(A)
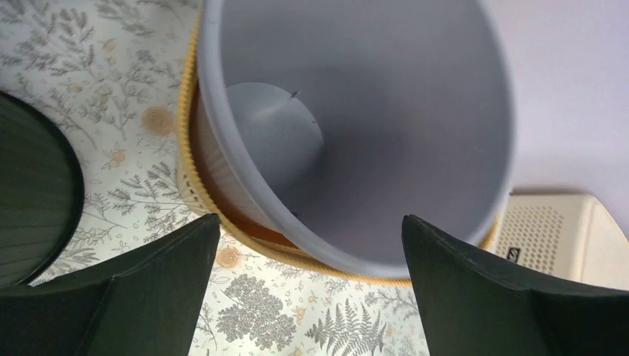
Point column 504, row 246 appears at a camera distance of 60.6cm.
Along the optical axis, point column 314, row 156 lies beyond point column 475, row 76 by 18.5cm.
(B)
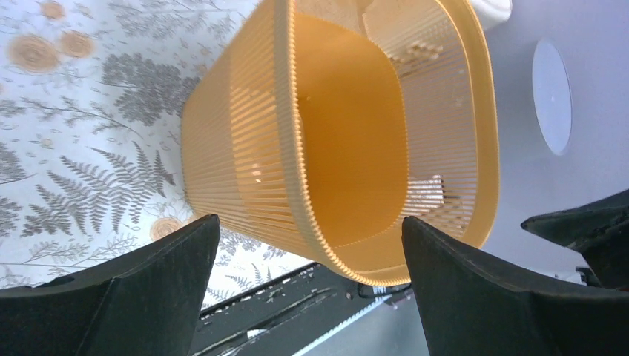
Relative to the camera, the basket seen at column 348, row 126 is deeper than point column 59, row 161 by 11.7cm.
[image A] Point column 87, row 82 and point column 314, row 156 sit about 29.6cm from each other.
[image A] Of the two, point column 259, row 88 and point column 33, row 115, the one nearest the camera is point column 33, row 115.
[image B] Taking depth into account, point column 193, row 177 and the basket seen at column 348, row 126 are 22.2cm apart.
